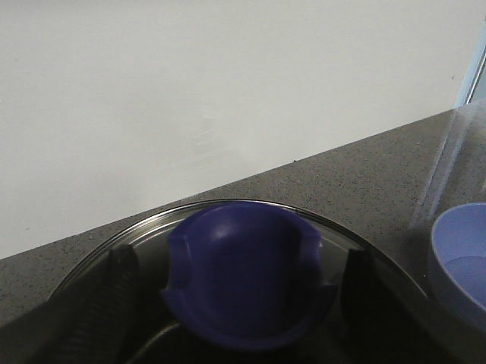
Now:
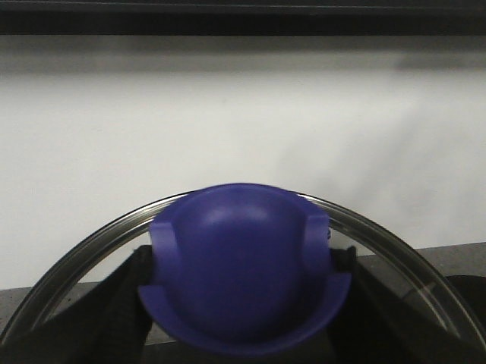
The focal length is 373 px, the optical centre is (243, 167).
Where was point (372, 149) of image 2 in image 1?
[117, 67]
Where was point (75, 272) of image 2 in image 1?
on the gripper
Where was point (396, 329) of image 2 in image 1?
on the gripper
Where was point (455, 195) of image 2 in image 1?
[241, 113]
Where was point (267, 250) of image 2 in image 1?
moved
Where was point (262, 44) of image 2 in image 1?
out of view
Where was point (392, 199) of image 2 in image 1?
[170, 131]
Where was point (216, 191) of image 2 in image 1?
moved
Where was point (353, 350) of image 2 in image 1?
on the gripper
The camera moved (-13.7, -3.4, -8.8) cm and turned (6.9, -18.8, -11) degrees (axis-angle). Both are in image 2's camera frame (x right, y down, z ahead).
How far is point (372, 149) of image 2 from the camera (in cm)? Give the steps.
In image 1: (117, 67)
Lens distortion: small
With the camera's turn undone = (117, 67) rotated by (-6.9, 18.8, 11) degrees = (260, 108)
Disparity in x = 260 - 372 = -112 px
Pixels from centre = 260 - 243 = 17 px
Depth = (focal length * move right - pixels from centre * move ahead) / disparity = (373 * (-13.7) - 17 * (-8.8)) / (-112) = (-5110.1 - (-149.6)) / (-112) = -4960.5 / (-112) = 44.3 cm
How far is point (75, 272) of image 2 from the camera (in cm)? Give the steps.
In image 1: it moves with the camera, so can't triangulate
Depth ≈ 18.3 cm
